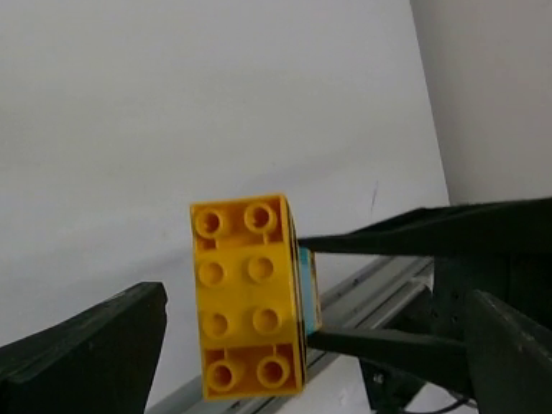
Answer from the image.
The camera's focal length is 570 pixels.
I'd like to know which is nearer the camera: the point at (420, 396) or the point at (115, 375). The point at (115, 375).
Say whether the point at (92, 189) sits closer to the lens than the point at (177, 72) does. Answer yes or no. Yes.
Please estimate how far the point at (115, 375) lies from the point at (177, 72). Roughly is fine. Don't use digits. Three hundred fifty-nine millimetres.
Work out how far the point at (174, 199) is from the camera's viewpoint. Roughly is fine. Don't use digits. Four hundred thirty-one millimetres.
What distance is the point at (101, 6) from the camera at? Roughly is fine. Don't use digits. Four hundred three millimetres.
